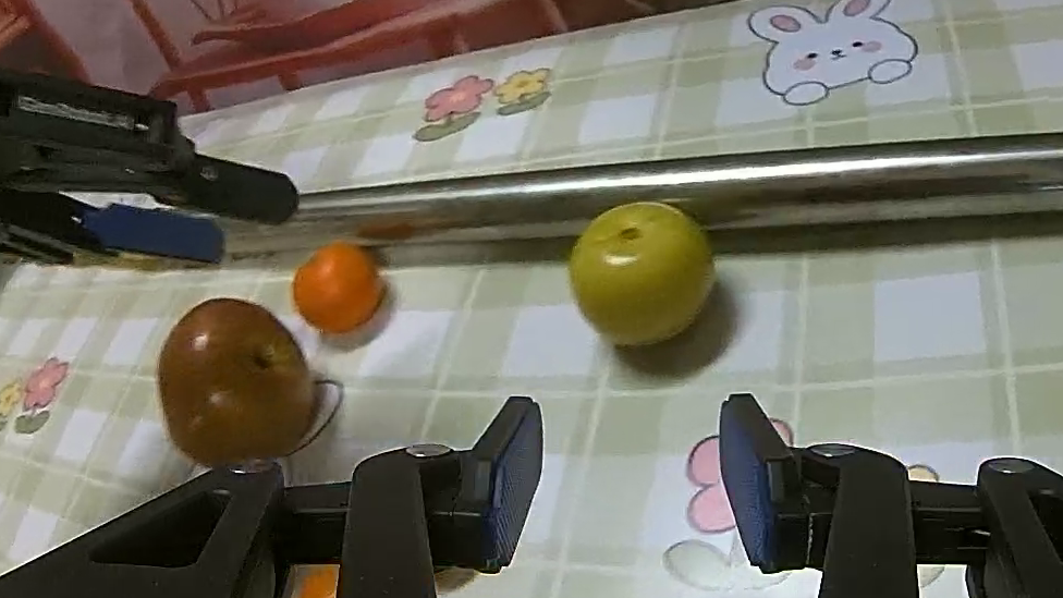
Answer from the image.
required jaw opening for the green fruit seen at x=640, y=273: 1.8 in
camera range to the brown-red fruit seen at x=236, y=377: 10.4 in
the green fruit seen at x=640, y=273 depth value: 9.9 in
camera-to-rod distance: 9.7 in
